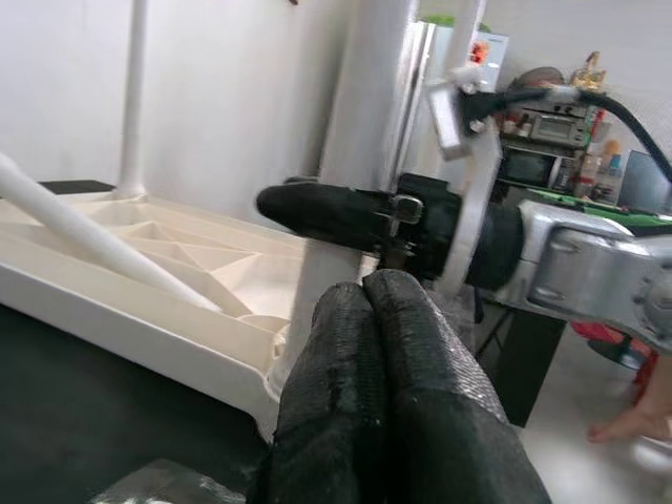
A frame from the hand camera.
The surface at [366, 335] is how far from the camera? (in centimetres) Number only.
7.0
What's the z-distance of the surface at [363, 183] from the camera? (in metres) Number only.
0.220
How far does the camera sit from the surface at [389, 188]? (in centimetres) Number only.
23.4
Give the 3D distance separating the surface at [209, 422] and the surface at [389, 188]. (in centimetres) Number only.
18.2
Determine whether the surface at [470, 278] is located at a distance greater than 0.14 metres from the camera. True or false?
True.
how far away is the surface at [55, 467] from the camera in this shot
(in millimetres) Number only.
219
